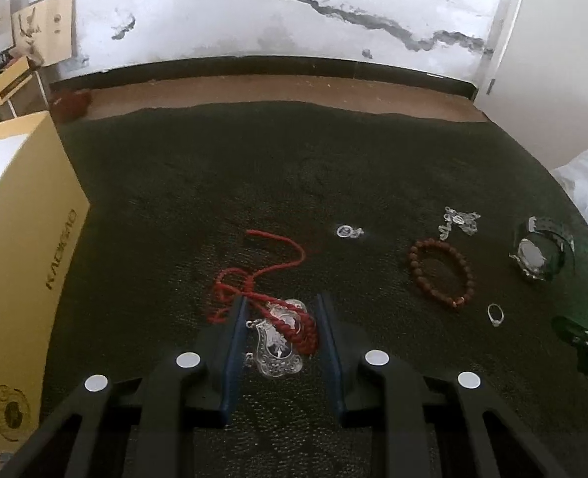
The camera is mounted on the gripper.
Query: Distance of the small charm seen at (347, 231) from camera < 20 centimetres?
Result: no
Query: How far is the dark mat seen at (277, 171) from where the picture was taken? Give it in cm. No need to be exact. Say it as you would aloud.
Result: twenty-nine centimetres
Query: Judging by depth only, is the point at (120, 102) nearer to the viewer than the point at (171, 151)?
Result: no
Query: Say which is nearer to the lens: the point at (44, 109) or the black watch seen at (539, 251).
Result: the black watch seen at (539, 251)
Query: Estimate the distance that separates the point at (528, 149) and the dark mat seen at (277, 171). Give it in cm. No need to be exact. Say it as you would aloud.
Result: one hundred fifty-seven centimetres
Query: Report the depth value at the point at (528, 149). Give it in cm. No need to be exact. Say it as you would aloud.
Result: one hundred eighteen centimetres
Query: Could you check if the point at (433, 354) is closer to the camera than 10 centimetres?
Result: no
